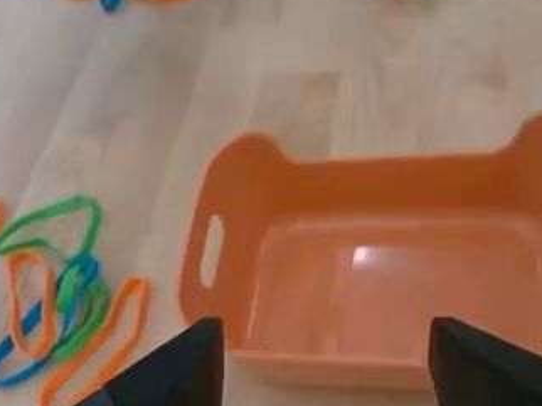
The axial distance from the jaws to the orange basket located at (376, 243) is 0.147 meters.
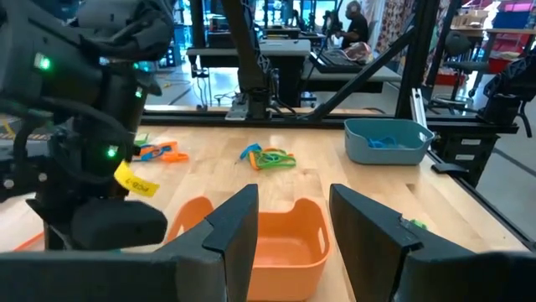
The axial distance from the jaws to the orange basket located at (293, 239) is 0.175 meters.
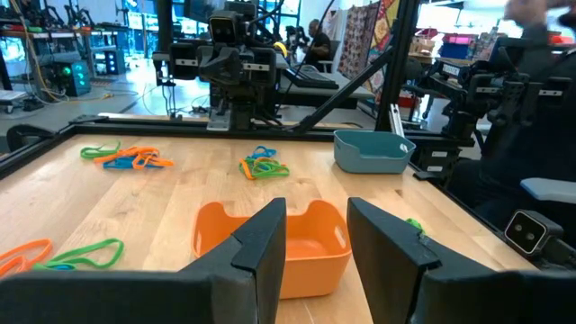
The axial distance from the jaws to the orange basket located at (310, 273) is 0.116 meters.
